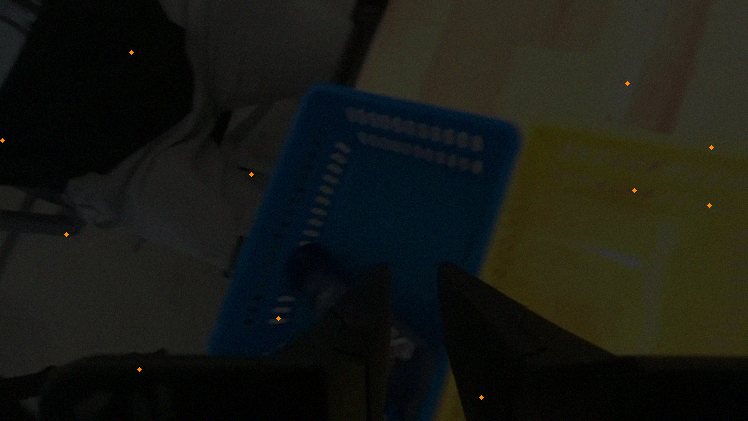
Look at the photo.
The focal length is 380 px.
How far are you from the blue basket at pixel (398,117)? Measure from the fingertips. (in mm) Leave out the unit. 103
